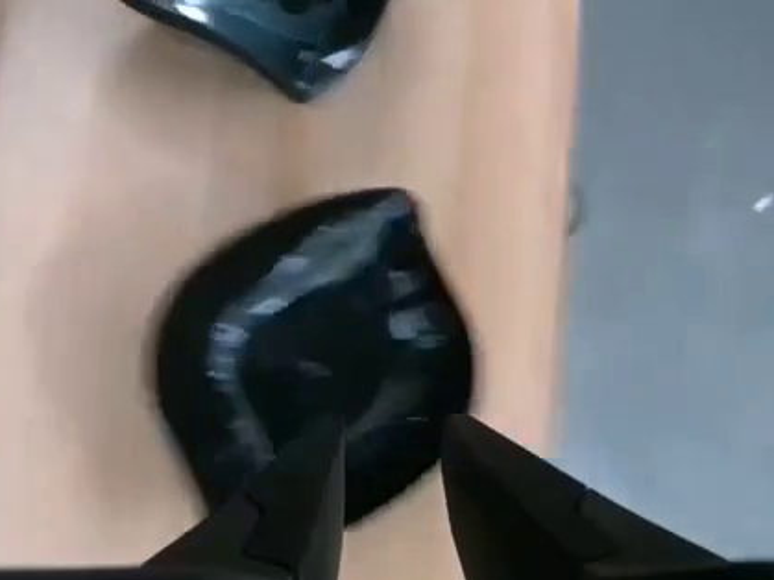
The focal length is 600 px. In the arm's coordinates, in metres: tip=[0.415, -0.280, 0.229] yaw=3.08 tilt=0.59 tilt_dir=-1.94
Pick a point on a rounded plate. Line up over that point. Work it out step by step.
Rounded plate: pixel (316, 351)
Going straight down, the gripper lands at: (323, 442)
Offset right in the image ≈ -0.007 m
Offset up in the image ≈ 0.025 m
Image right, in the arm's axes = (cos(yaw), sin(yaw)) = (cos(3.08), sin(3.08)) = (-0.998, 0.062)
Image up, in the arm's axes = (-sin(yaw), cos(yaw)) = (-0.062, -0.998)
Move = offset right × image right + offset up × image up = -0.007 × (-0.998, 0.062) + 0.025 × (-0.062, -0.998) = (0.005, -0.025) m
New position = tip + move = (0.415, -0.280) + (0.005, -0.025) = (0.420, -0.305) m
Length of the move = √(0.005² + (-0.025)²) = 0.025 m
Already lined up (within 0.02 m)? 0.025 ≥ 0.02, so no
